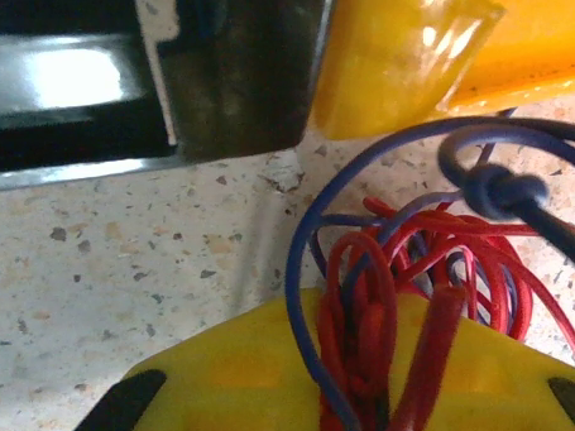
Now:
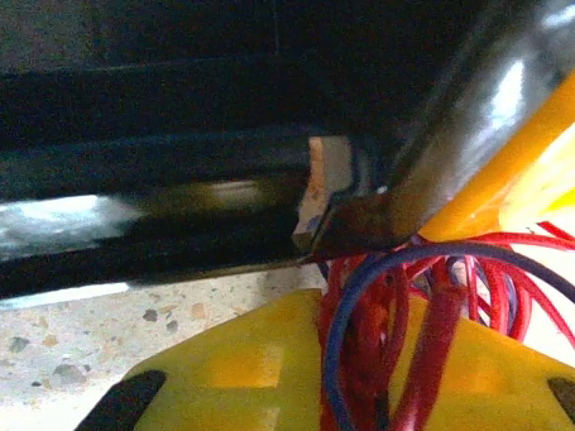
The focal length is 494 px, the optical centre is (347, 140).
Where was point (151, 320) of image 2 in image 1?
[59, 239]
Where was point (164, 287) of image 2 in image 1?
[73, 204]
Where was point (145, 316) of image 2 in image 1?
[53, 235]
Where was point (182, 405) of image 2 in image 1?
on the gripper
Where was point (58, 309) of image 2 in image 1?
out of view
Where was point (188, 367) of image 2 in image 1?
on the gripper
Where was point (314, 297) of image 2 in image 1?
on the gripper
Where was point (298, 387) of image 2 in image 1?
on the gripper
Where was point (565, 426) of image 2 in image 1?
on the gripper
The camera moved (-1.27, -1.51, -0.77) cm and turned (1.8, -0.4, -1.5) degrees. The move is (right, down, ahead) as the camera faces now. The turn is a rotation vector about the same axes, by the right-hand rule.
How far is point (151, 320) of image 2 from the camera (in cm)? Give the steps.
Match in image 1: (59, 239)
Lens distortion: small
Without the rotation = (59, 239) rotated by (-1.8, 0.4, 1.5) degrees = (59, 247)
Disparity in x = 59 - 151 = -92 px
Pixels from centre = 59 - 347 = -288 px
Depth = (focal length * move right - pixels from centre * move ahead) / disparity = (494 * (-1.27) - (-288) * (-0.77)) / (-92) = (-627.38 - 221.76) / (-92) = -849.14 / (-92) = 9.2 cm
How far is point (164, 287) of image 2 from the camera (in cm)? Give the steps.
Match in image 1: (73, 204)
Lens distortion: small
Without the rotation = (73, 204) rotated by (-1.8, 0.4, 1.5) degrees = (75, 212)
Disparity in x = 75 - 164 = -89 px
Pixels from centre = 75 - 347 = -272 px
Depth = (focal length * move right - pixels from centre * move ahead) / disparity = (494 * (-1.27) - (-272) * (-0.77)) / (-89) = (-627.38 - 209.44) / (-89) = -836.82 / (-89) = 9.4 cm
